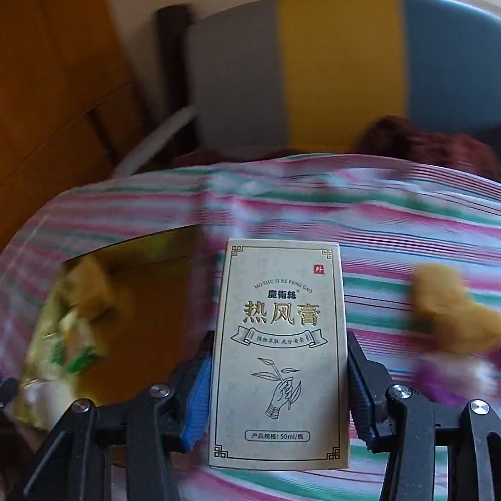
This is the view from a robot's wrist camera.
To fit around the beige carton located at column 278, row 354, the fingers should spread 50 millimeters.
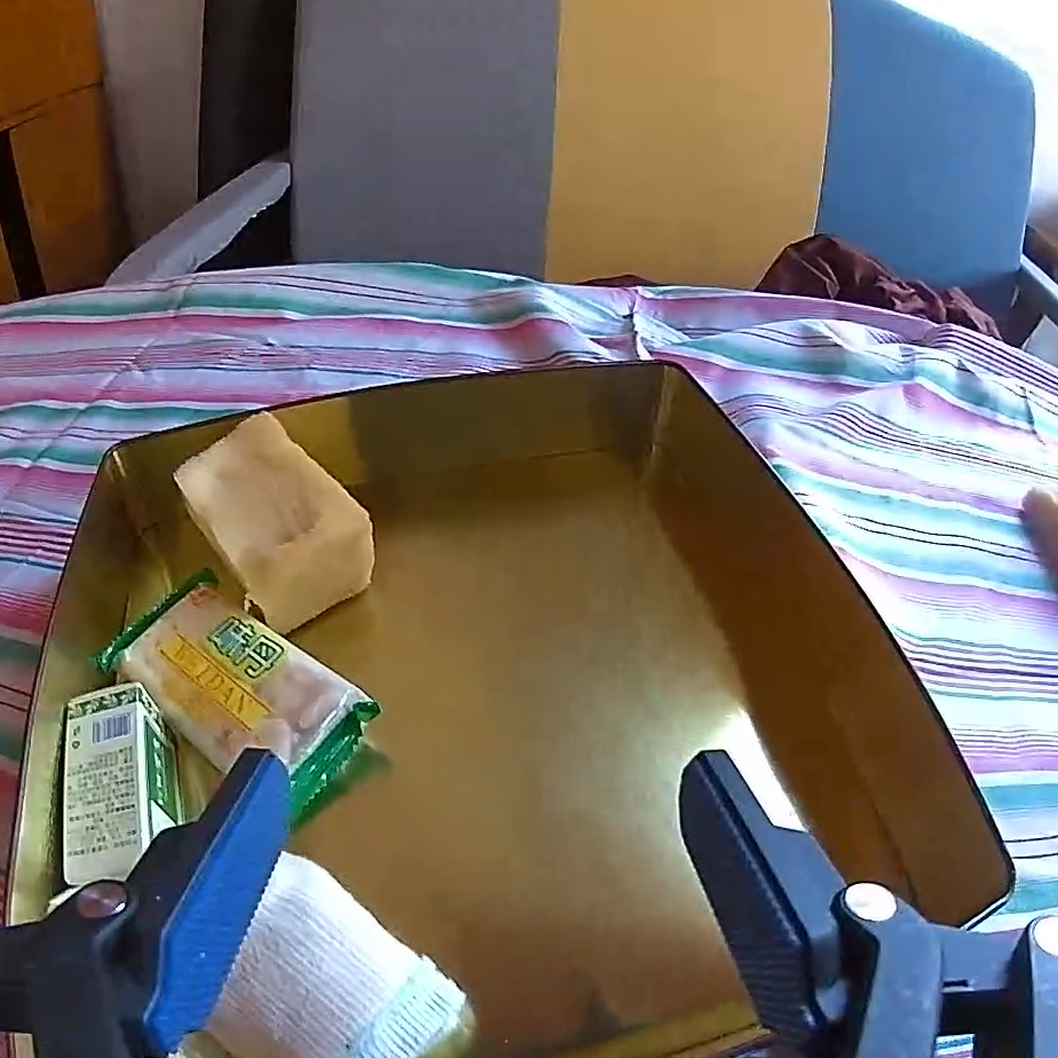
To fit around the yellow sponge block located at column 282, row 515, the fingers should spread 54 millimeters.
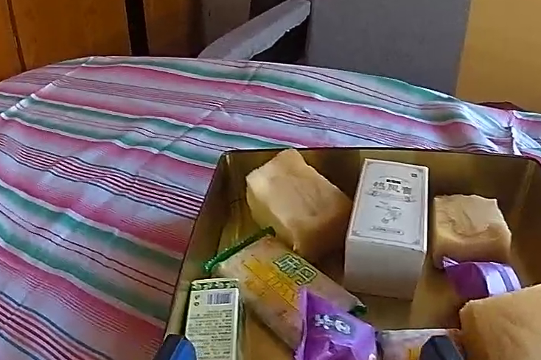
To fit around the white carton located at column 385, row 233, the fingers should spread 51 millimeters.
